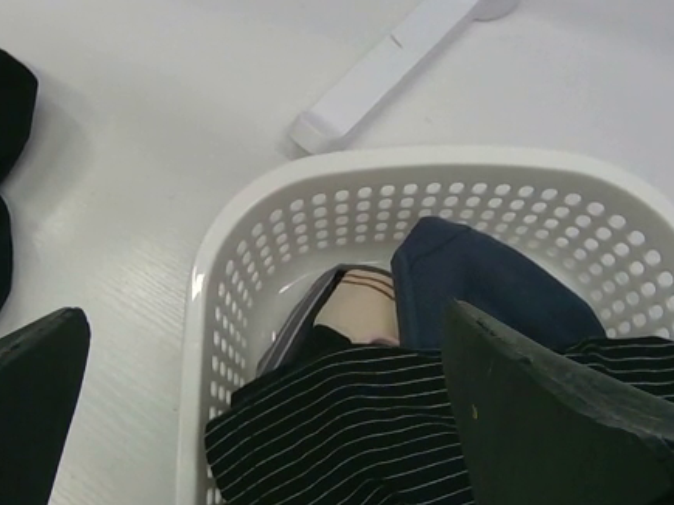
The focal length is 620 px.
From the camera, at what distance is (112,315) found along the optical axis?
35.1cm

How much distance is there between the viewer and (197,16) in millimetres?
418

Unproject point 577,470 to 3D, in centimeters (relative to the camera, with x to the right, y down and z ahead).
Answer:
(3.2, 2.9, 8.4)

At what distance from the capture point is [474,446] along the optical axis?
5.01 inches

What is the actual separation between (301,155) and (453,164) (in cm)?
12.2

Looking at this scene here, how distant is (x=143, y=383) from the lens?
0.340m

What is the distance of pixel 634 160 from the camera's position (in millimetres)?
402

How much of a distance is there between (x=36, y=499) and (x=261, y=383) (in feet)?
0.446

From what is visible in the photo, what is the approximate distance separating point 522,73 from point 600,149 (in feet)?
0.232

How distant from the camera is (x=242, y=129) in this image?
39.3cm

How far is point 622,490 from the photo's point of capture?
73mm

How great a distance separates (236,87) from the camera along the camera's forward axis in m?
0.402

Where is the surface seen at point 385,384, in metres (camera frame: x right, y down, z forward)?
(0.017, 0.048, 0.224)

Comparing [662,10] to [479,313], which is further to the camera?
[662,10]

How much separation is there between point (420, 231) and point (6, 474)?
212mm

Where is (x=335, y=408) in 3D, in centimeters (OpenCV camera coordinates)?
(-0.1, 5.5, 21.8)

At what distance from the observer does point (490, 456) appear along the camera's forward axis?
0.118 meters

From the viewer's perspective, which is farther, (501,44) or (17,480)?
(501,44)

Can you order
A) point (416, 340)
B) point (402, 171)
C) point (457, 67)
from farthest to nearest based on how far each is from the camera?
point (457, 67)
point (402, 171)
point (416, 340)

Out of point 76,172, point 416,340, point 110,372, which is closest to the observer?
point 416,340

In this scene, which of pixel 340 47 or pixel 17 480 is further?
pixel 340 47

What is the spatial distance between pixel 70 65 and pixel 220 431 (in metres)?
0.297

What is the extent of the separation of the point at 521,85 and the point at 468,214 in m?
0.130
